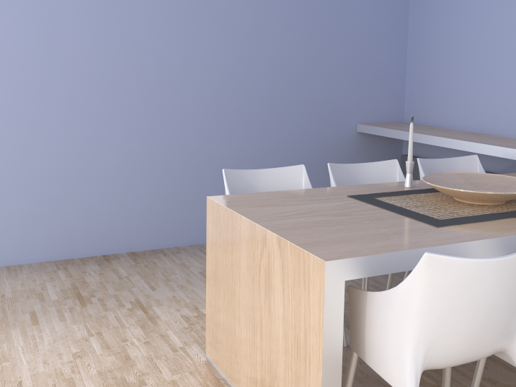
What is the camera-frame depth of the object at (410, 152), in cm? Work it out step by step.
Edge pixels: (413, 115), (408, 188)
Physical size parallel to the image plane ≈ 34.5 cm
Size in the image = sqrt((413 - 408)^2 + (188 - 115)^2) = 73 px
Focal length ≈ 640 px
Distance from the camera = focal length * physical size / size in the image = 640 * 34.5 / 73 = 302.5 cm
